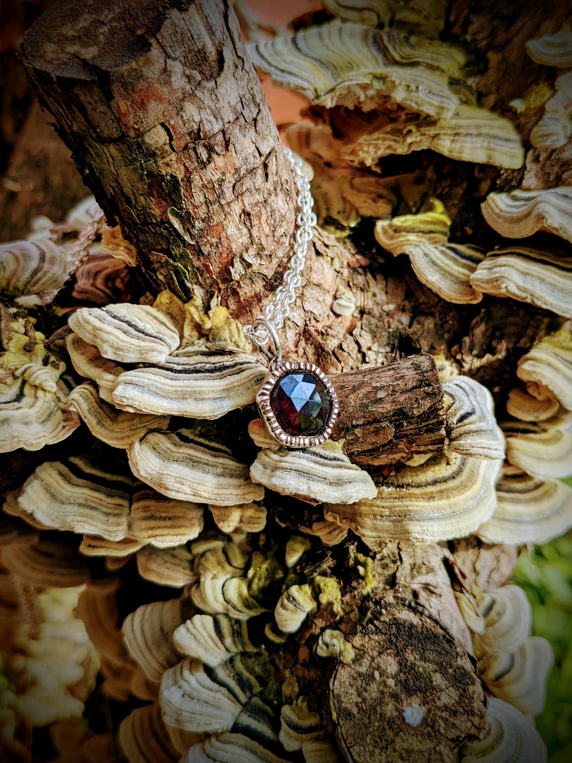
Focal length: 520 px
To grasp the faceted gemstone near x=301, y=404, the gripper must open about 1.0 cm.
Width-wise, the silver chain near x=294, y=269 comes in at 0.2 cm.
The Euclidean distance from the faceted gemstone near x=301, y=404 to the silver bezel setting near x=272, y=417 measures 0.5 cm.
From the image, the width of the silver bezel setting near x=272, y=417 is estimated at 1.3 cm.
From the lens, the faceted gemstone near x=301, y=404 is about 7.7 cm away.
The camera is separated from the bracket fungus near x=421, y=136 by 10.4 cm.
